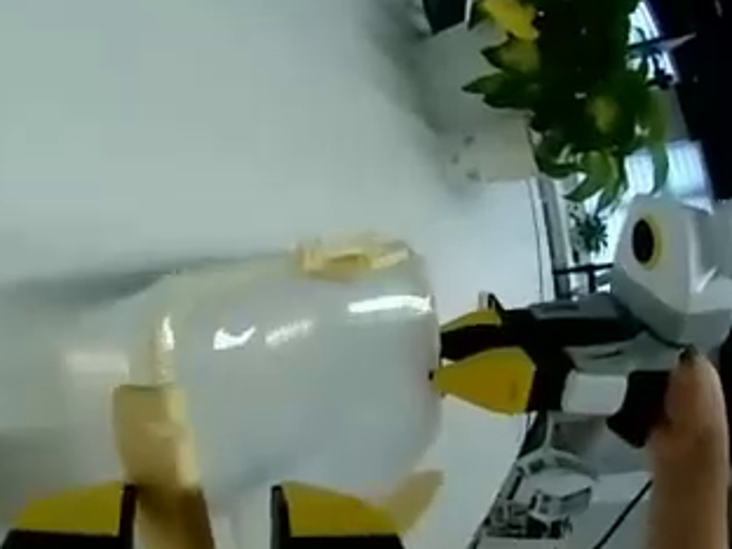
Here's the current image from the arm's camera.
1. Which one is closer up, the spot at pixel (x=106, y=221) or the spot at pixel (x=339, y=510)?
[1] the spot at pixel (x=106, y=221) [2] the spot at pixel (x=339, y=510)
2
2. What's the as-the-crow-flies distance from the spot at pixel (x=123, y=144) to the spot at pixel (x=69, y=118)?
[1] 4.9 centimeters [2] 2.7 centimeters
2
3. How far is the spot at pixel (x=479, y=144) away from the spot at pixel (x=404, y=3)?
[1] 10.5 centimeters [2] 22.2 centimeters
2
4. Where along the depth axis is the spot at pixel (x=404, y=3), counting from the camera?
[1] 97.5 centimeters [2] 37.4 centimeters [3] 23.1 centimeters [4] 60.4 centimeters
4
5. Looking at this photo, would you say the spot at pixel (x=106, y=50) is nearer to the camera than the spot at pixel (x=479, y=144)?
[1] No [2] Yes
2
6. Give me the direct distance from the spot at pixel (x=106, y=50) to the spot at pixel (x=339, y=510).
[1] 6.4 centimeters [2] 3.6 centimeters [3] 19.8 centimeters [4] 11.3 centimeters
3
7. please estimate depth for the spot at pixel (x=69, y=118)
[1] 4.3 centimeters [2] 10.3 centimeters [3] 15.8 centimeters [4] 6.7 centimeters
3
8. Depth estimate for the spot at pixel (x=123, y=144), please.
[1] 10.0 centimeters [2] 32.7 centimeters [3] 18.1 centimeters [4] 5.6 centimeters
3
